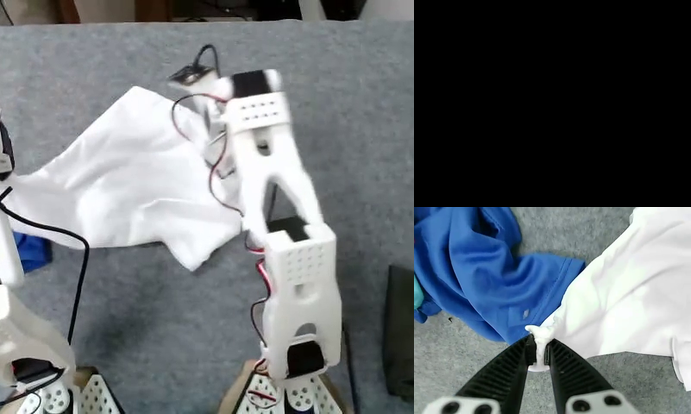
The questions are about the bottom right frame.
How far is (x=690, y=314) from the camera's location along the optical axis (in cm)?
19.7

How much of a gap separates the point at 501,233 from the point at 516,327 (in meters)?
0.092

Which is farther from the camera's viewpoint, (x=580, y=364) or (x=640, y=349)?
(x=640, y=349)

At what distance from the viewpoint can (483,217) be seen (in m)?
0.175

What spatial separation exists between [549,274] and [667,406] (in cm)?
25.2

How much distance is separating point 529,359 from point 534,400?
6.71 inches

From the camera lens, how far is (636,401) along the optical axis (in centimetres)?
27.0

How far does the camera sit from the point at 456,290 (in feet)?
0.639

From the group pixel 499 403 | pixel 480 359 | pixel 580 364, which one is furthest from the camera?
pixel 480 359

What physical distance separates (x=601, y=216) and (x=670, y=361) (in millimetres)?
193

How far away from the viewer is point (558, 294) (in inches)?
7.85

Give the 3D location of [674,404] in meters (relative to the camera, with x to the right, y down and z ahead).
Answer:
(0.177, 0.135, 0.273)

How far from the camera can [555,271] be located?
0.191 metres

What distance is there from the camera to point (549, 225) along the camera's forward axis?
0.657 feet

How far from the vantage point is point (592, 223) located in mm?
201

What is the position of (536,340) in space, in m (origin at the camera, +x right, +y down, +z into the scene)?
(-0.007, 0.021, 0.127)

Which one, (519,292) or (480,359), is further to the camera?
(480,359)

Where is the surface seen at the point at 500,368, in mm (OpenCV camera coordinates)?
(-23, 30, 97)

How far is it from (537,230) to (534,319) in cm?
9.1

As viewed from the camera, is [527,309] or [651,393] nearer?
[527,309]

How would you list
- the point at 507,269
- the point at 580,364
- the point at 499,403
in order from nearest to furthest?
the point at 499,403 → the point at 580,364 → the point at 507,269

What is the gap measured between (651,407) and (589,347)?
0.537 ft

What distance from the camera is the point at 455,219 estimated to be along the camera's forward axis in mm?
157
